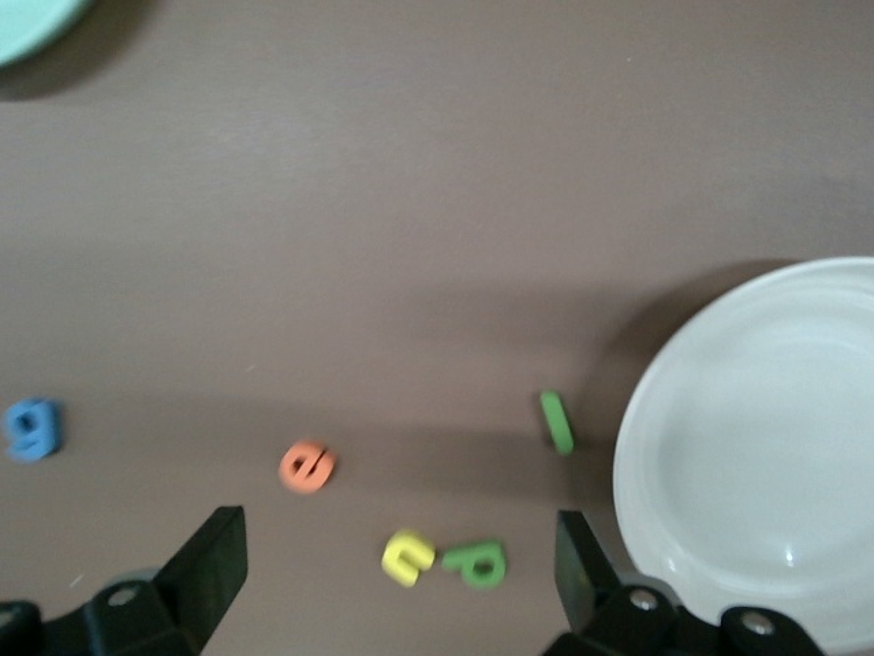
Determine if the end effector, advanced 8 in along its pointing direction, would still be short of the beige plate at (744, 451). no
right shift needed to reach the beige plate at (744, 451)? yes
